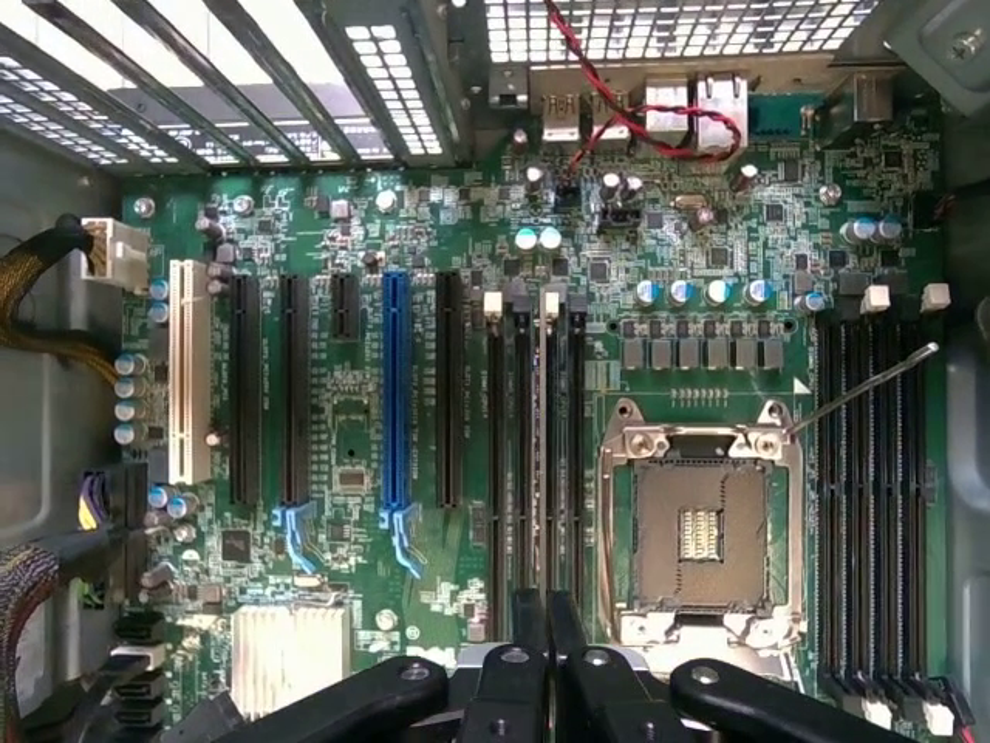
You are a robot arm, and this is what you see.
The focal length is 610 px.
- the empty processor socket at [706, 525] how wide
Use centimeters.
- 4.8 cm
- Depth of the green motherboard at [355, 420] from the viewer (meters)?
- It's roughly 0.243 m from the lens.
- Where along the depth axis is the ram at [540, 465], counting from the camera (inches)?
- I'd say 9.2 in.
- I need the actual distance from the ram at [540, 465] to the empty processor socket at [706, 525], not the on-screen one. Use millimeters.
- ~68 mm
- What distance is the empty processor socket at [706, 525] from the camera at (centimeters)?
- About 23.2 cm.
